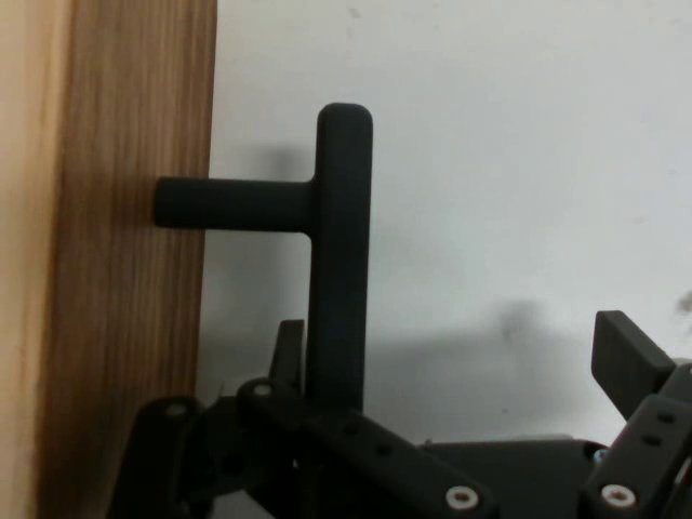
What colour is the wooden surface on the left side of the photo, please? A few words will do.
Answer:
Light to medium brown
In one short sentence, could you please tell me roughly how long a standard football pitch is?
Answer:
A standard football pitch is roughly 105 metres long.
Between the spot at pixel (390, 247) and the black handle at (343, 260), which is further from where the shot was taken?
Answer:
the spot at pixel (390, 247)
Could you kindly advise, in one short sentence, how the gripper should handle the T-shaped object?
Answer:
Close the jaws around its long bar and pull gently and steadily away from the wood.
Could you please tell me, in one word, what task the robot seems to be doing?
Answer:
Opening
